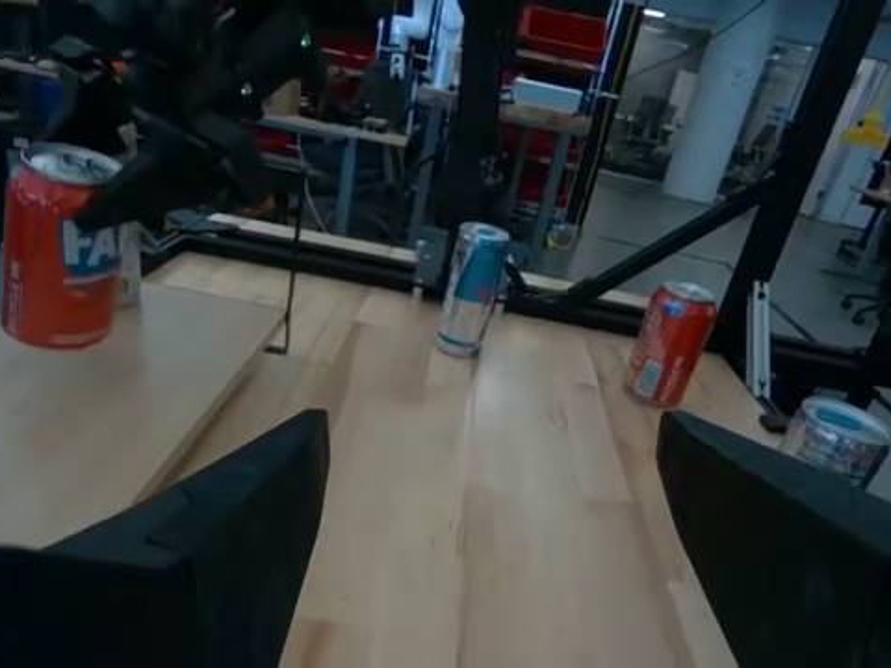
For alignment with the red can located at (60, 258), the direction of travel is left.
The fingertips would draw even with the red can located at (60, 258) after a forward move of 25.2 cm.
